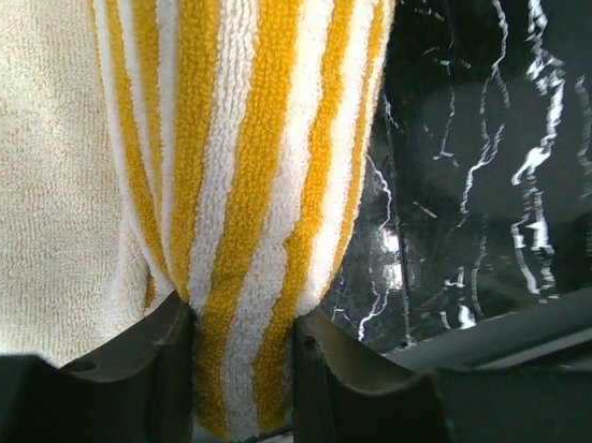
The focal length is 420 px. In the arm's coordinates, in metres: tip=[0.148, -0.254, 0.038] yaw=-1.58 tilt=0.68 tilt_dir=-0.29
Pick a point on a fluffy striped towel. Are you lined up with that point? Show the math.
Fluffy striped towel: at (242, 83)
Going straight down, the gripper lands at: (244, 296)
Error right in the image ≈ -0.010 m
Error up in the image ≈ 0.065 m
Image right, in the arm's axes = (cos(yaw), sin(yaw)) = (cos(-1.58), sin(-1.58)) = (-0.009, -1.000)
Image up, in the arm's axes = (-sin(yaw), cos(yaw)) = (1.000, -0.009)
Move = error right × image right + error up × image up = -0.010 × (-0.009, -1.000) + 0.065 × (1.000, -0.009) = (0.065, 0.009) m
Target = tip + move = (0.148, -0.254) + (0.065, 0.009) = (0.213, -0.245) m
Length of the move = √(0.065² + 0.009²) = 0.066 m
Lined up (within 0.02 m)? 0.066 ≥ 0.02, so no
